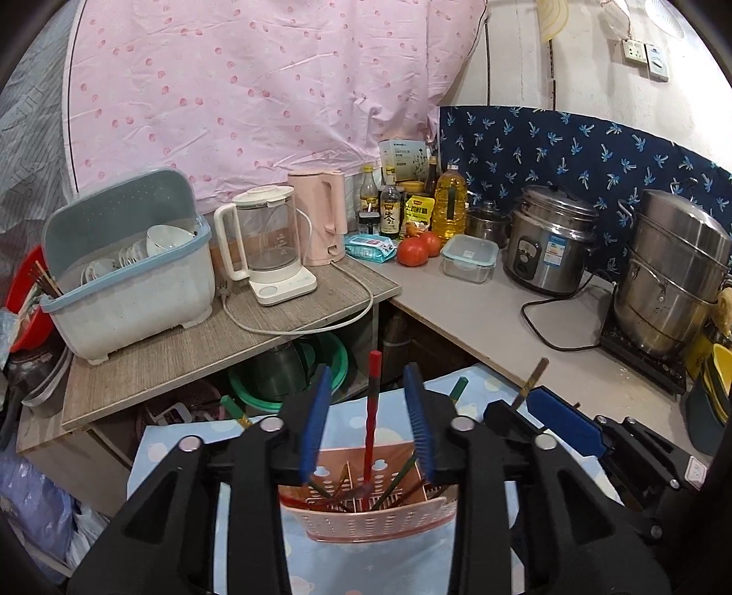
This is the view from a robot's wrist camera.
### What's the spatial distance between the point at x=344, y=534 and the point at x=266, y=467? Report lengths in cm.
27.2 cm.

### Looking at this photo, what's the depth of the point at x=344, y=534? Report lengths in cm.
22.6 cm.

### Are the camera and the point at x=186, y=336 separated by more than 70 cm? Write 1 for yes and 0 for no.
0

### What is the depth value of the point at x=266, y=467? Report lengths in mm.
59 mm.

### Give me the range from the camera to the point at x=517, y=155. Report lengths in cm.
81.1 cm.

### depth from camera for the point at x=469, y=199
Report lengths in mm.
1015 mm.

